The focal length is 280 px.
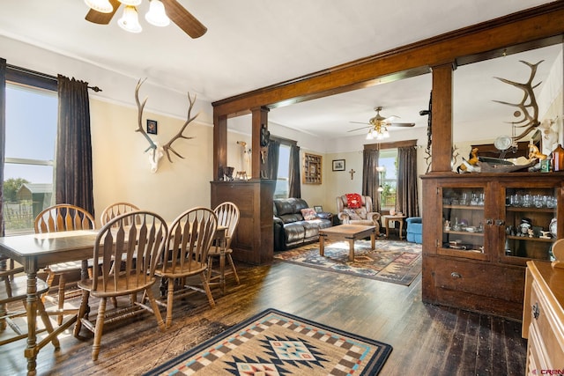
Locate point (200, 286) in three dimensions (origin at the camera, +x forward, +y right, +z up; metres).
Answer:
(3.23, -0.94, -1.14)

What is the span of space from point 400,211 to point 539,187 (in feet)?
16.2

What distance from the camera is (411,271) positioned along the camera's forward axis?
4031mm

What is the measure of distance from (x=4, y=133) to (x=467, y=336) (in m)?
4.67

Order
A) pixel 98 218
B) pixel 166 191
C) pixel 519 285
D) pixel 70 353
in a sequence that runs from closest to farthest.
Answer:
pixel 70 353 → pixel 519 285 → pixel 98 218 → pixel 166 191

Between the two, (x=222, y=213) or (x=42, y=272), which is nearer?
(x=42, y=272)

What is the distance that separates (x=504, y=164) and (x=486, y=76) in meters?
1.90

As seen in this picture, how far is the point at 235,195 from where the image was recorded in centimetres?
469

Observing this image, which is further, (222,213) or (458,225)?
(222,213)

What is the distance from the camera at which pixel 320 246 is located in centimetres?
498

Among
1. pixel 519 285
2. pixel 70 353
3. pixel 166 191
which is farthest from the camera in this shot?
pixel 166 191

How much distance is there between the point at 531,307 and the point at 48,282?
11.2 feet

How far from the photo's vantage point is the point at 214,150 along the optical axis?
5.11m

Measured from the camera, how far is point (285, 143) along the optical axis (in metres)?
7.06

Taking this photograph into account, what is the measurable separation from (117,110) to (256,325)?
131 inches

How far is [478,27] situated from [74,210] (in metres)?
4.65

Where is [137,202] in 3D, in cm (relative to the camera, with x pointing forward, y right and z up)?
(401, -209, -22)

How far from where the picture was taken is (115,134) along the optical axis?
3.77 m

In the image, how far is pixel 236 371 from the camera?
1778mm

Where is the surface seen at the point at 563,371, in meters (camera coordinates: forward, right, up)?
(0.78, 0.79, -0.51)

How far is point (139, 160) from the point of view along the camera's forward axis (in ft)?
13.3

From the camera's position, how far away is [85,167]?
3.35m

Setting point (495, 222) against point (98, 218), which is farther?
point (98, 218)
